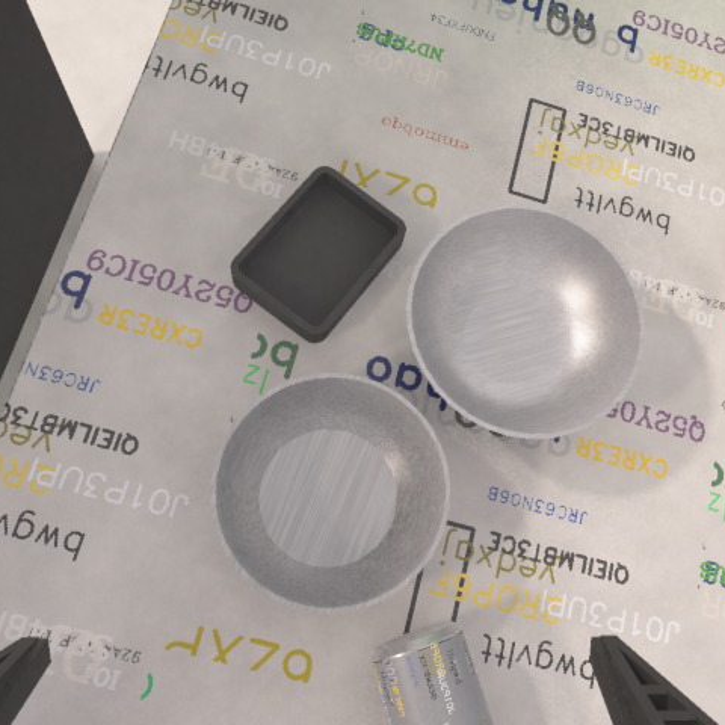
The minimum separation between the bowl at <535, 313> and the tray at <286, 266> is 28 millimetres.
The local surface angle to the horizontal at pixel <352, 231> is 0°.
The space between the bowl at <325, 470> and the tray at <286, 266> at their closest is 35 millimetres.
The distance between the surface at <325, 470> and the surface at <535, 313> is 171 millimetres.
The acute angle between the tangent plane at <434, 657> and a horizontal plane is 7°.
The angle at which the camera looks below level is 74°.
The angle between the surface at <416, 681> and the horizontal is 21°.
